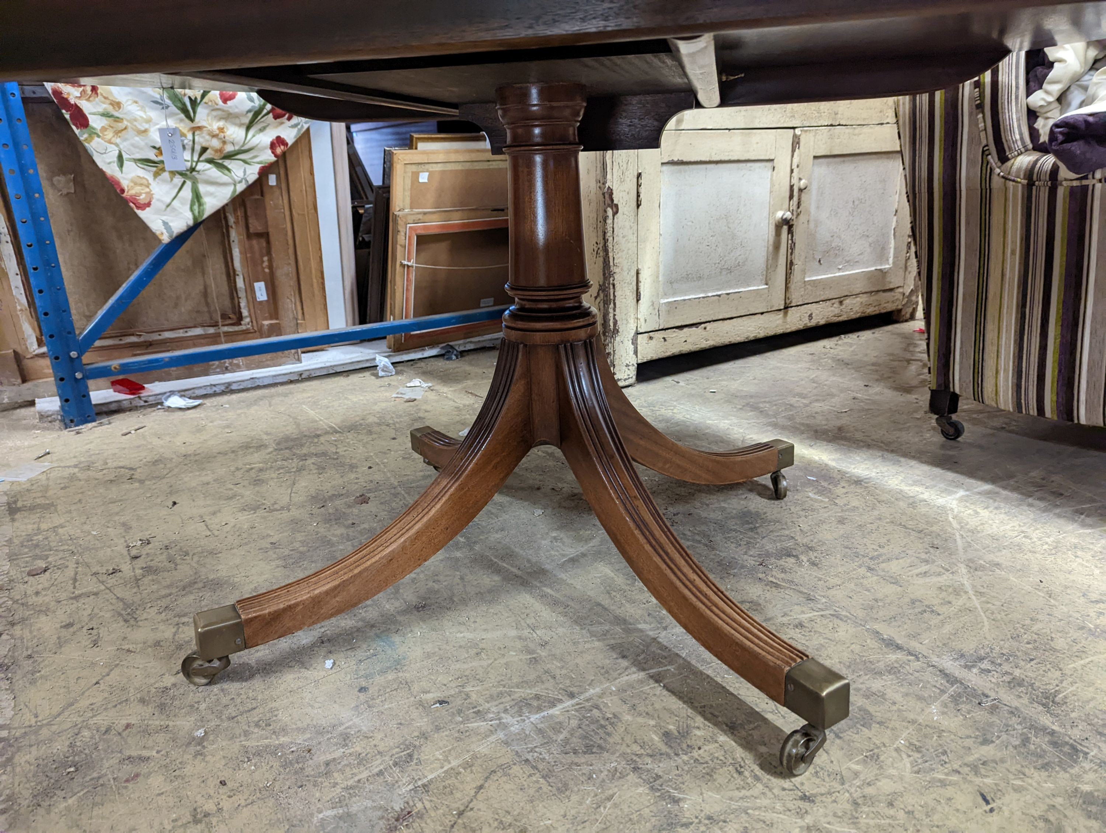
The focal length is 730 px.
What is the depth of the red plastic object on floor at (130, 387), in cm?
200.6
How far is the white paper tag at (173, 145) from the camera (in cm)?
200.4
